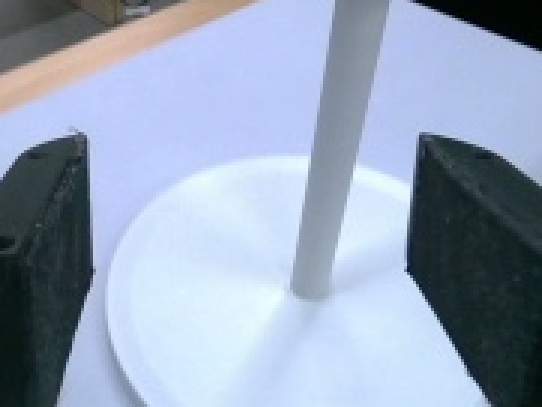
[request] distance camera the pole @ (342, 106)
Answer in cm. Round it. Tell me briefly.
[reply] Somewhere near 27 cm.
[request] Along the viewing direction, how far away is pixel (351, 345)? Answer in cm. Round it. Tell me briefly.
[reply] Looks like 33 cm.
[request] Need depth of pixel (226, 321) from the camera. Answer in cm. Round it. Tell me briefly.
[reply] Depth: 33 cm.
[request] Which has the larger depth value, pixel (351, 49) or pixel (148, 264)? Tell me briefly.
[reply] Pixel (148, 264), I'd say.
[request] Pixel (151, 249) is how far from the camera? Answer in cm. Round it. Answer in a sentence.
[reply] The camera is 36 cm from pixel (151, 249).
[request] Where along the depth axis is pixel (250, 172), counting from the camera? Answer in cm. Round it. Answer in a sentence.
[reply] Pixel (250, 172) sits about 41 cm away.
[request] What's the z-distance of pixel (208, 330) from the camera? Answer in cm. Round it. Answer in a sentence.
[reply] I'd say 32 cm.
